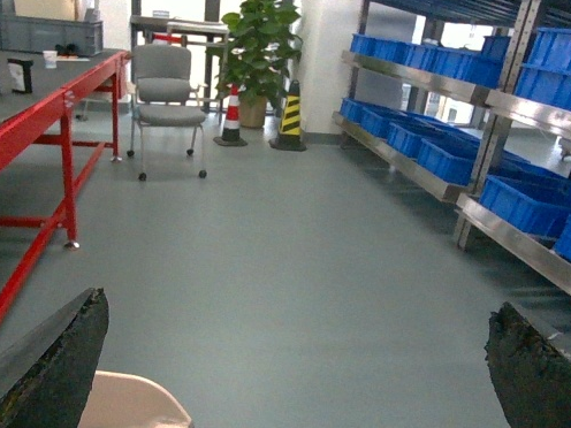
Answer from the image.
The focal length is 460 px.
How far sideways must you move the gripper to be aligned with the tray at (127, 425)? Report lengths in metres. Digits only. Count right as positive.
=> -0.08
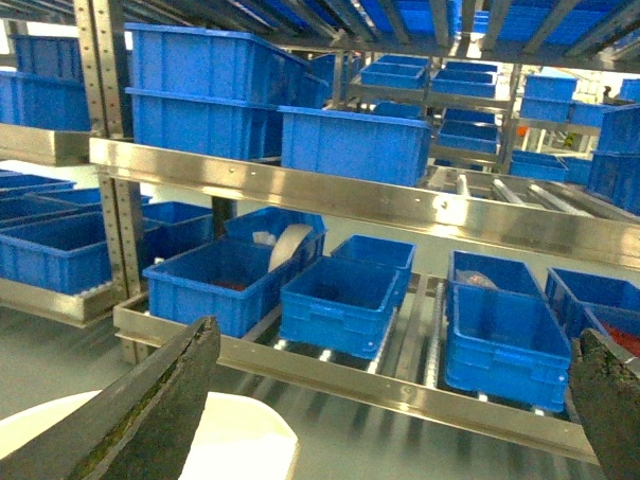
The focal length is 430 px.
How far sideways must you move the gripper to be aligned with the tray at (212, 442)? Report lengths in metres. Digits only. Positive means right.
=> -0.09
